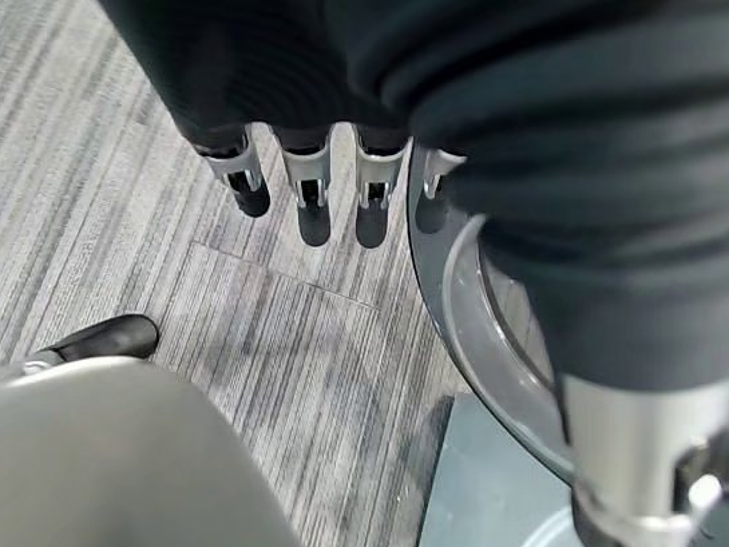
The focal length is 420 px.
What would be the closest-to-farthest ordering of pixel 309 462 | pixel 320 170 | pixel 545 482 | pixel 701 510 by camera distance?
pixel 701 510
pixel 320 170
pixel 545 482
pixel 309 462

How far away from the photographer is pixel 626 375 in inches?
2.59

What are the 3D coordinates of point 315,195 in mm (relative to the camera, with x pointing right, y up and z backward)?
(-20, 31, -171)

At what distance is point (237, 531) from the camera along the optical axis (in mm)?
156

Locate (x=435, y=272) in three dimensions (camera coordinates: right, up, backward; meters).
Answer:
(0.056, 0.001, -0.329)

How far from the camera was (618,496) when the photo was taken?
80mm

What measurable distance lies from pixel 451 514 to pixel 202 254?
1.553ft

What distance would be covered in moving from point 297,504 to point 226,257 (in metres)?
0.346

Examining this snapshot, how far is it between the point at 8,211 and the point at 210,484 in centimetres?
47.9

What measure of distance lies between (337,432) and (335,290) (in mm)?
203

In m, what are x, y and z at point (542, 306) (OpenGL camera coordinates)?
(0.029, -0.006, -0.069)

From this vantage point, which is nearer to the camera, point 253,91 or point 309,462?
point 253,91

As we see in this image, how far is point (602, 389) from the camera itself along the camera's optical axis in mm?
70

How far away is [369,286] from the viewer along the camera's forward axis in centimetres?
63.5

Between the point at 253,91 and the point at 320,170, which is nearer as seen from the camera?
the point at 253,91

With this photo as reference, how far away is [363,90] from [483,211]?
0.093 ft

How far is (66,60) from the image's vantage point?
0.512m

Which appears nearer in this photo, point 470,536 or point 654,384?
point 654,384

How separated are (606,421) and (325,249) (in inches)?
21.83

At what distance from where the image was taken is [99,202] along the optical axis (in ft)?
1.657

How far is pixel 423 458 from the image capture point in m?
0.627

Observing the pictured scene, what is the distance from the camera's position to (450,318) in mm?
335

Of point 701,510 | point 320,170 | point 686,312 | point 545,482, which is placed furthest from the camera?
point 545,482
